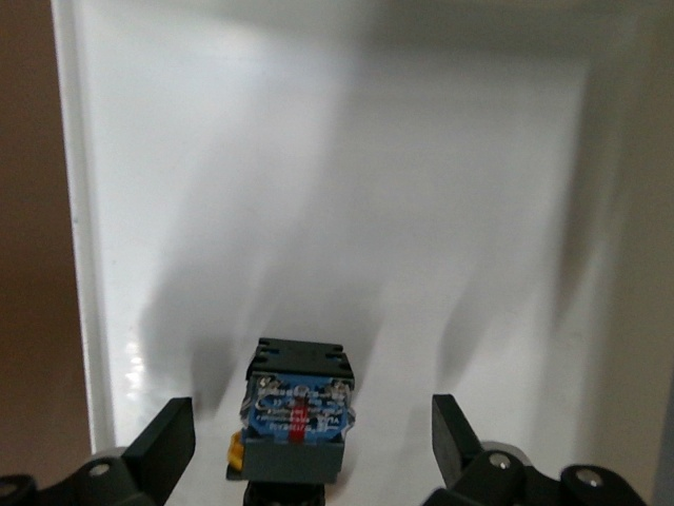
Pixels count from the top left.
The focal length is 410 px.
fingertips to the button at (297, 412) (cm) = 2.6
